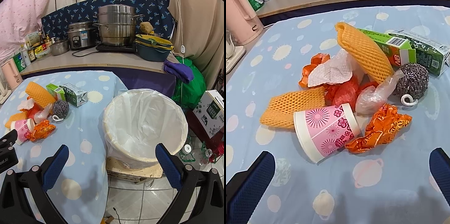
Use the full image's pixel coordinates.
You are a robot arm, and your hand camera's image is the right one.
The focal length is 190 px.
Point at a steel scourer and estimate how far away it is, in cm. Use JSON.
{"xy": [412, 81], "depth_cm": 27.5}
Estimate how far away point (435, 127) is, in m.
0.266
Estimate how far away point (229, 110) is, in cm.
41.8
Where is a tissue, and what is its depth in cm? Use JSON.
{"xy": [330, 72], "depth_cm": 30.3}
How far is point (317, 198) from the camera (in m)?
0.245
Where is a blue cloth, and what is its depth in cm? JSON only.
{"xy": [319, 203], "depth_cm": 23.9}
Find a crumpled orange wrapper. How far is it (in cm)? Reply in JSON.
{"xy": [378, 129], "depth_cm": 24.2}
